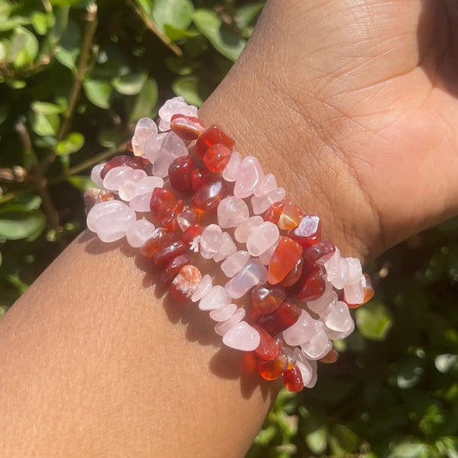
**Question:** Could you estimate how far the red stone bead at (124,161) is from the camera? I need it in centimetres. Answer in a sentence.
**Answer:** The red stone bead at (124,161) lies at roughly 24 centimetres from the camera.

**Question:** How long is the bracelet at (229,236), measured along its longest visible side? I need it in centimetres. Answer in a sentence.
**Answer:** In the real world, the longest dimension of the bracelet at (229,236) is about 7 centimetres.

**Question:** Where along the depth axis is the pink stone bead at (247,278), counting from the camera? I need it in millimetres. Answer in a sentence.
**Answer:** The pink stone bead at (247,278) lies at roughly 225 millimetres from the camera.

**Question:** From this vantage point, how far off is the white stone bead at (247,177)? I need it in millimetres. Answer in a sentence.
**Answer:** The distance from the camera to the white stone bead at (247,177) is 231 millimetres.

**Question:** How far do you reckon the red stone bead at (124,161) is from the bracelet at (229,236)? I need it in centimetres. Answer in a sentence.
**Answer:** Going straight from the red stone bead at (124,161) to the bracelet at (229,236) covers 3 centimetres.

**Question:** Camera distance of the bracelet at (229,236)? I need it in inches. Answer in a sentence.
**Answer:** The distance from the camera to the bracelet at (229,236) is 9 inches.

